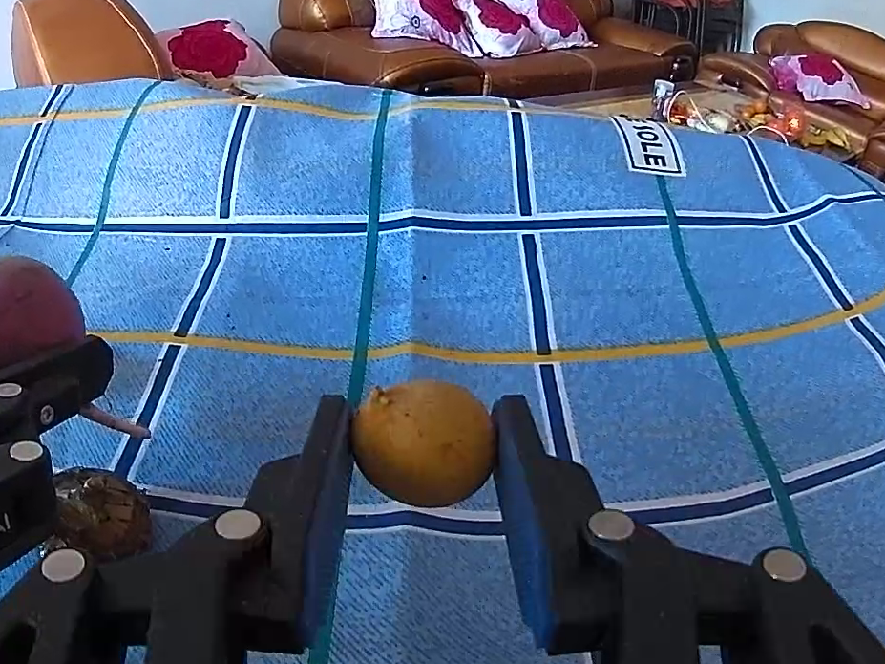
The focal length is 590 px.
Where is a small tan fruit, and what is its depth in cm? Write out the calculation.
Pixel: (423, 438)
Endpoints: (423, 380), (423, 506)
Size in the image = 506 − 380 = 126 px
Actual size ≈ 2.4 cm
Distance = focal length × actual size ÷ size in the image = 590 × 2.4 ÷ 126 = 11.2 cm
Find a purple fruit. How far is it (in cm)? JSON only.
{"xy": [5, 312], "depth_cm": 12.8}
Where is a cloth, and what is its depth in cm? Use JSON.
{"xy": [763, 355], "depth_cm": 22.2}
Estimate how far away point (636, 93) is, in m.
2.70
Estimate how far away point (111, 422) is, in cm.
16.6
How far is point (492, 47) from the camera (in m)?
2.34
